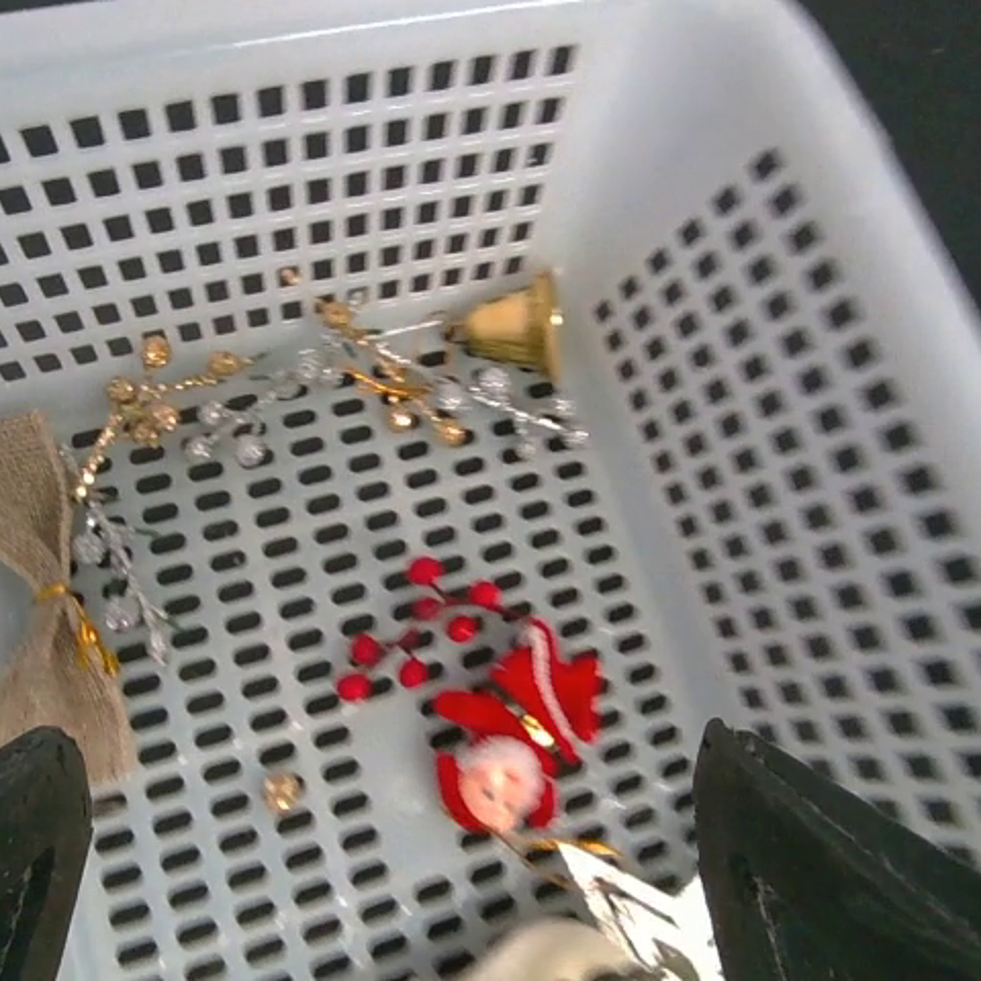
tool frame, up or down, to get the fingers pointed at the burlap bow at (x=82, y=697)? Down
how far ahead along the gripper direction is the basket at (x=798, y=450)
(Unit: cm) 11.6cm
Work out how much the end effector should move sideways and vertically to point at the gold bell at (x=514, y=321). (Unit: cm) Right 3.4cm / up 1.4cm
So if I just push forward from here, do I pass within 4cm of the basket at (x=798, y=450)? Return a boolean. False
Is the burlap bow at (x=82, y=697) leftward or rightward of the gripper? Left
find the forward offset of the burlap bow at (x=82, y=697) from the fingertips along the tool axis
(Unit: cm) 9.5cm
